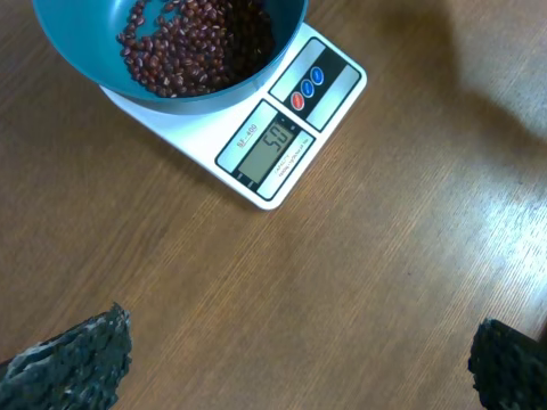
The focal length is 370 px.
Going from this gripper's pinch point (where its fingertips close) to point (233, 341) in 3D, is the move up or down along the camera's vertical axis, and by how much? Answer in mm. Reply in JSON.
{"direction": "down", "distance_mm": 74}

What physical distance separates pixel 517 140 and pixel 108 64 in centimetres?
35.5

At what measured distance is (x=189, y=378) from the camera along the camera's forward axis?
292 millimetres

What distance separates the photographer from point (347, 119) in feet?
1.08

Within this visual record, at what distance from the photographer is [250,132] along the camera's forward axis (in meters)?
0.30

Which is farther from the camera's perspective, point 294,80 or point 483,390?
point 294,80

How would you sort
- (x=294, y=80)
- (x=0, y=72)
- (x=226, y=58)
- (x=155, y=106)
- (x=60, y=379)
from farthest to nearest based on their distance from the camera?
(x=0, y=72)
(x=294, y=80)
(x=226, y=58)
(x=155, y=106)
(x=60, y=379)

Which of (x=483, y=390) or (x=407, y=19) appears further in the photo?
(x=407, y=19)

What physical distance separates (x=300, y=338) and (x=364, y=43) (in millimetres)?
272

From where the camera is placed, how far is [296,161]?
12.07 inches

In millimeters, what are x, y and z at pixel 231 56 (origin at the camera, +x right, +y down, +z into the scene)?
(-32, -116, 291)

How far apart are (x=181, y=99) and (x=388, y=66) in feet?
0.69

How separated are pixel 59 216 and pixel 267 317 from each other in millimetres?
186

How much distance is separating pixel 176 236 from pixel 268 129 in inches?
4.56

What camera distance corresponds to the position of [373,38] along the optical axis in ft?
1.13

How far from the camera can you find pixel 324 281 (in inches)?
12.00

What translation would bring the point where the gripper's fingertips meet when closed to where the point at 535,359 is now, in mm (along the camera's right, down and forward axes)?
(45, -2, -25)

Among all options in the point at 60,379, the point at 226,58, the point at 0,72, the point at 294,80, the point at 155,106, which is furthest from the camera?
the point at 0,72

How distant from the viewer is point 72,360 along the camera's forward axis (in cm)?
7.6

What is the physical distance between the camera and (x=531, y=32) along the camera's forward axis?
34.8cm

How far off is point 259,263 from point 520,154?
0.857ft

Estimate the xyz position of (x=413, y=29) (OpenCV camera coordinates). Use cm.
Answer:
(13.5, -17.1, 34.6)

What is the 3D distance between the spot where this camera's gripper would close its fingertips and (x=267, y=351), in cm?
21.7

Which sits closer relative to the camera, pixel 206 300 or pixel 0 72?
pixel 206 300

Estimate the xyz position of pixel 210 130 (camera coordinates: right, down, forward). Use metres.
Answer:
(-0.050, -0.060, 0.301)

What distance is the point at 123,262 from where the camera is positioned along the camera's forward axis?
0.31m

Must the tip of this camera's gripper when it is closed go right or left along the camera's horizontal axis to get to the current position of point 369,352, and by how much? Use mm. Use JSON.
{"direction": "right", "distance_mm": 71}
